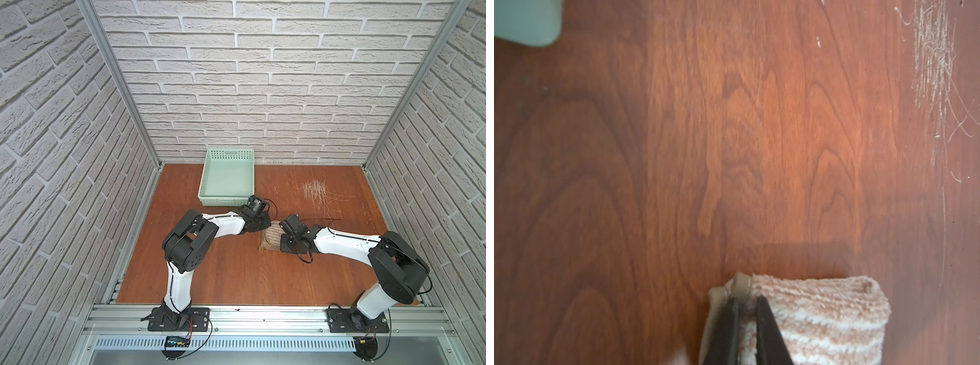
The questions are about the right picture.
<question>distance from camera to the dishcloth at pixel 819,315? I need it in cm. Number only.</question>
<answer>9.8</answer>
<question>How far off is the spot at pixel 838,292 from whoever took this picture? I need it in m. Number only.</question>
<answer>0.110</answer>
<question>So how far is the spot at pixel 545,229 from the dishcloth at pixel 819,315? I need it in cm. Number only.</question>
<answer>11.7</answer>
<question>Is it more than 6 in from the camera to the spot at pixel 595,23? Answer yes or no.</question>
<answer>no</answer>
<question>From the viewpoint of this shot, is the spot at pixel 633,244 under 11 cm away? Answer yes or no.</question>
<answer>yes</answer>
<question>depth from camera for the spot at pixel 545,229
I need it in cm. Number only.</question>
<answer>7.2</answer>
